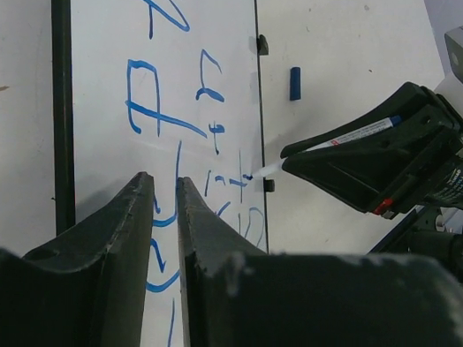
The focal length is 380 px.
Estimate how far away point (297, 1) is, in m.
0.486
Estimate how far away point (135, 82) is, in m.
0.182
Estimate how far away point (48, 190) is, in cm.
31.0
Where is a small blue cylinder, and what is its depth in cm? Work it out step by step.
Pixel: (295, 84)
Edge pixels: (295, 66), (295, 100)
Apparent span = 100 - 66 = 34 px
Physical span: about 4.1 cm
Distance = focal length * physical span / apparent span = 380 * 4.1 / 34 = 45.8 cm
